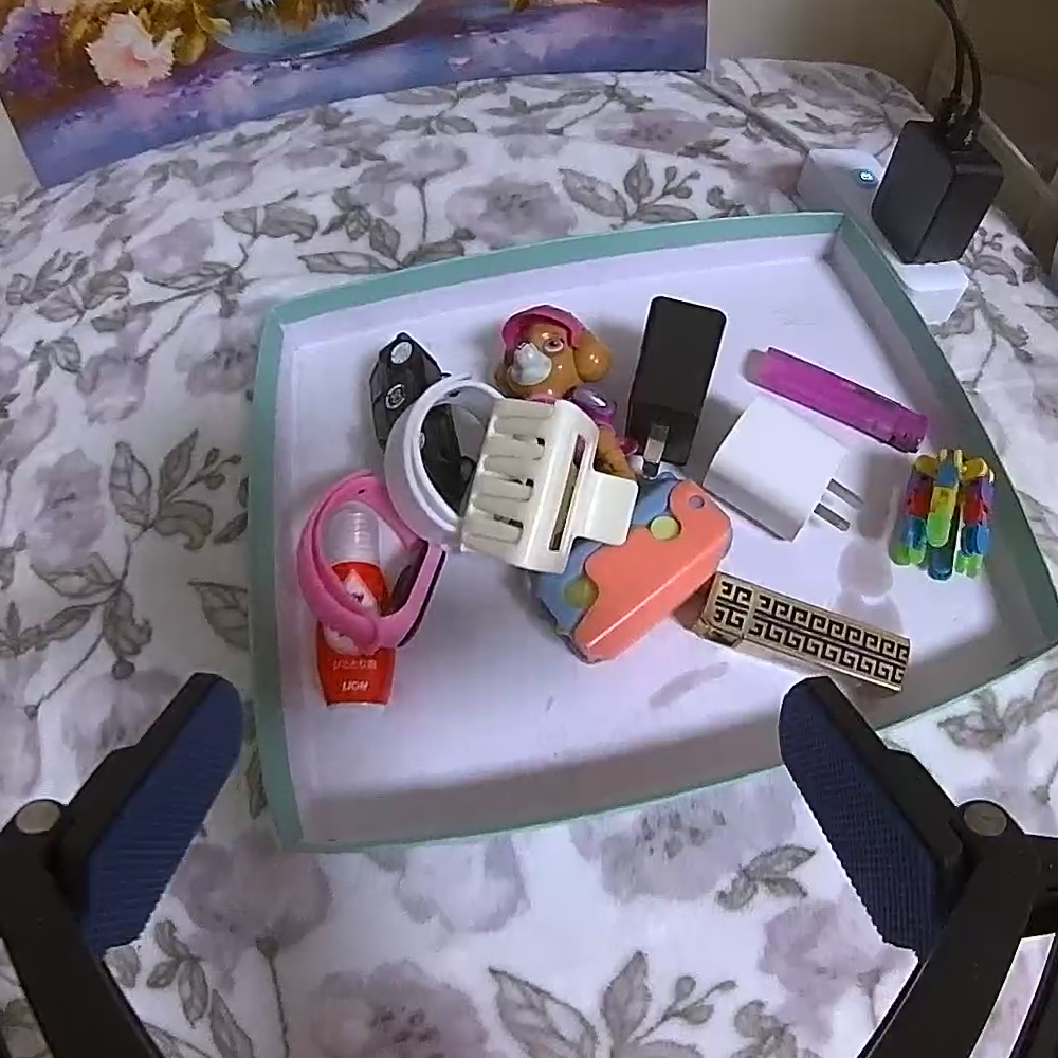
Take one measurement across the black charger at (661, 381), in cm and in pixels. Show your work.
Physical size ≈ 2.7 cm
Edge pixels: (634, 375), (706, 393)
Apparent size = √((706 − 634)² + (393 − 375)²) = 74 px
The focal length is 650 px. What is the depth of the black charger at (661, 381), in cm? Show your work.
Distance = focal length × physical size ÷ apparent size = 650 × 2.7 ÷ 74 = 23.7 cm
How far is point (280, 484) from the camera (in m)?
0.26
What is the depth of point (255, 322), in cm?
31.4
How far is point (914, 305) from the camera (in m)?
0.27
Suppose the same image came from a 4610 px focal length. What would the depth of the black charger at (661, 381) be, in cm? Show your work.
Distance = focal length × physical size ÷ apparent size = 4610 × 2.7 ÷ 74 = 168.2 cm
